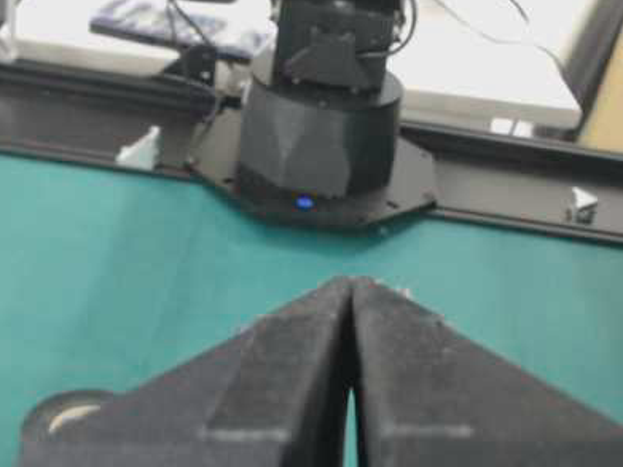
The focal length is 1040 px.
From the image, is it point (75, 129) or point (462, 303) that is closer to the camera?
point (462, 303)

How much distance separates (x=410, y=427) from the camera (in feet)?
0.305

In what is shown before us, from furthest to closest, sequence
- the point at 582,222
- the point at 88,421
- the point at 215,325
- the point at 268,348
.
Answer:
the point at 582,222 → the point at 215,325 → the point at 268,348 → the point at 88,421

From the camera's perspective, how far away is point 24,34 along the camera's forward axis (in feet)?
3.840

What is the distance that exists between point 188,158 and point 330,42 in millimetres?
151

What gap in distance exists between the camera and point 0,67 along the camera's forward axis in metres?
0.939

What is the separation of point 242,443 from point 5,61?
0.978 meters

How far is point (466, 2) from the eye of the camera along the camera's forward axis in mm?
1581

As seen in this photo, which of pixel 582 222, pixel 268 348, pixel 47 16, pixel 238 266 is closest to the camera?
pixel 268 348

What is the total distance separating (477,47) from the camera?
1.408 meters

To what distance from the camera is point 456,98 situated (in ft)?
4.085

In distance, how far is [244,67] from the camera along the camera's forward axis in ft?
3.880

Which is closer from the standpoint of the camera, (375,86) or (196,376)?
(196,376)

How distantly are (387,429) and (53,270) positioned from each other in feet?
2.023

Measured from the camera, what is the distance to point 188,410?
9.8 centimetres

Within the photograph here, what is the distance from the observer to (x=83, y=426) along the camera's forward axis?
94 mm

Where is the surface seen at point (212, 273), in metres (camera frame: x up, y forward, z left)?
(-0.027, 0.705, 0.067)

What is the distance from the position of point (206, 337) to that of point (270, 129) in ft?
0.637

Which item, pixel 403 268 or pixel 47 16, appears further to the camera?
pixel 47 16

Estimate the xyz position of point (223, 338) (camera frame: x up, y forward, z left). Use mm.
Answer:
(-65, 642, 54)

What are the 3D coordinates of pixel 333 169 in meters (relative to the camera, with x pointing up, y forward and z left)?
(0.047, 0.773, -0.017)

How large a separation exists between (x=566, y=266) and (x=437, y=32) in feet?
2.331

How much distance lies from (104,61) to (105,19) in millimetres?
78
